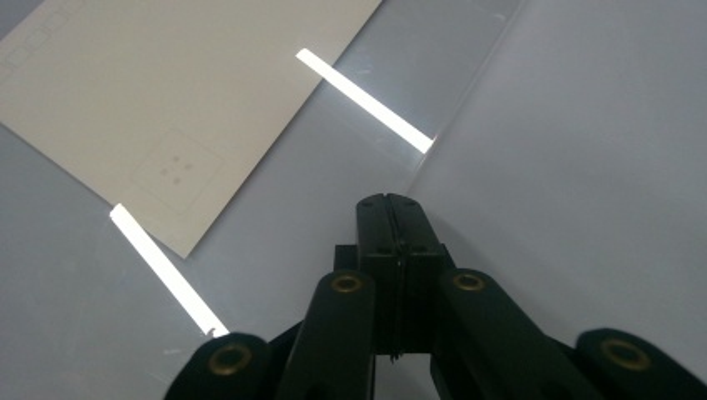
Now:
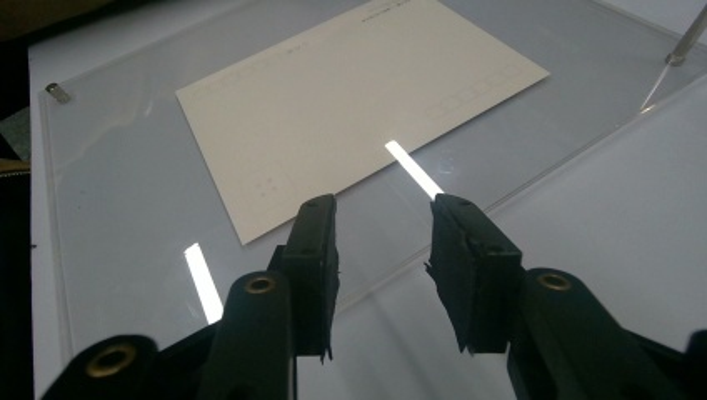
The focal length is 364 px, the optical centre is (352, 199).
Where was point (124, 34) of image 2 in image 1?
out of view
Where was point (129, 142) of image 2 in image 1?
out of view
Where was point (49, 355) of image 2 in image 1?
out of view
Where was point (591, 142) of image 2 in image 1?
out of view
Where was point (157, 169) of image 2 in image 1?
out of view
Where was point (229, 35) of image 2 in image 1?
out of view
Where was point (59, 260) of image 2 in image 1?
out of view
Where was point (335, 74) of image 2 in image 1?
out of view
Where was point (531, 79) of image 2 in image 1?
out of view
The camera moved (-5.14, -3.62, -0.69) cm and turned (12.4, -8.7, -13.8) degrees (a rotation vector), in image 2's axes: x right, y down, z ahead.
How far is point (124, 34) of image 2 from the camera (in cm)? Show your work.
Match in image 1: out of view, so can't triangulate
Estimated depth ~ 30.3 cm
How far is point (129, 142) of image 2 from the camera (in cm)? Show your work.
Match in image 1: out of view, so can't triangulate
Estimated depth ~ 22.5 cm
